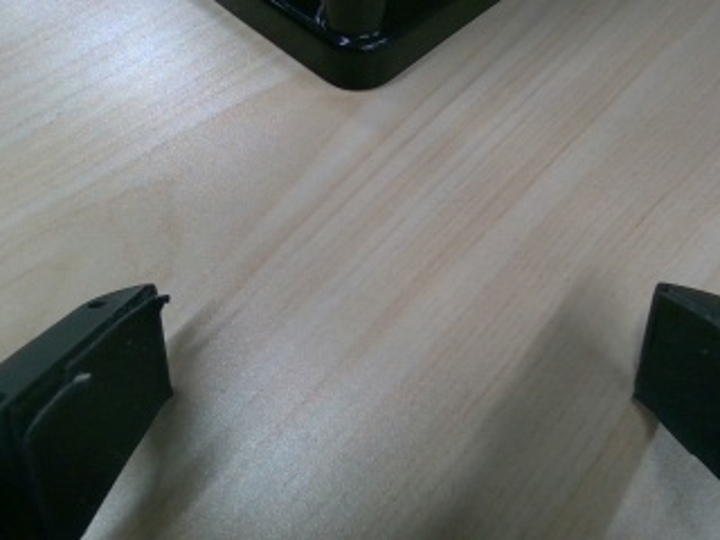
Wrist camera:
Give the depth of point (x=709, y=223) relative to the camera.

~4.5 inches.

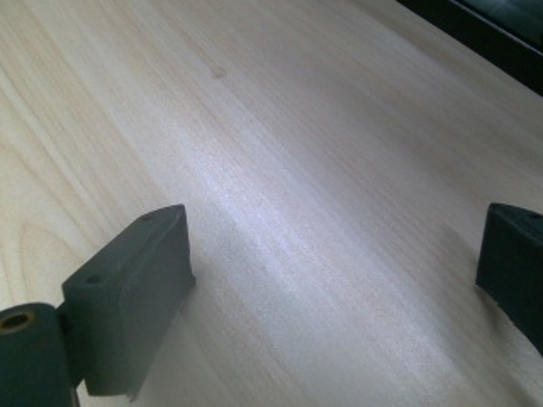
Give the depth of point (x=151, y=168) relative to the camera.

~4.9 inches.

